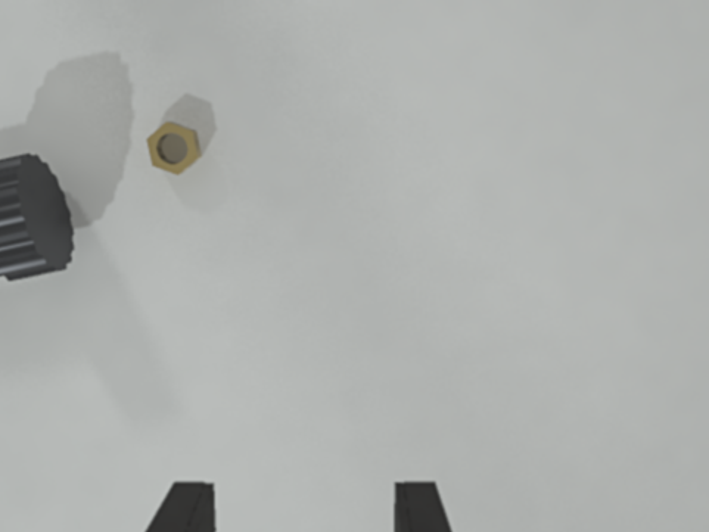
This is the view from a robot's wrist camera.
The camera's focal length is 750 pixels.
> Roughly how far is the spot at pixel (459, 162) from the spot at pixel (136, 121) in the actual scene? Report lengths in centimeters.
around 13.8 cm
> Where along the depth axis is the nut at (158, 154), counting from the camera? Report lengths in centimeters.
around 30.9 cm
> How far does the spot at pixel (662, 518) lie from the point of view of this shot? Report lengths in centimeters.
around 35.6 cm
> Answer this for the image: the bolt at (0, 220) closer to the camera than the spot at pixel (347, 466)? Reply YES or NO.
YES
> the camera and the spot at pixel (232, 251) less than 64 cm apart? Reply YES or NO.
YES
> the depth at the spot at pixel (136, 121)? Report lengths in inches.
around 12.4 in
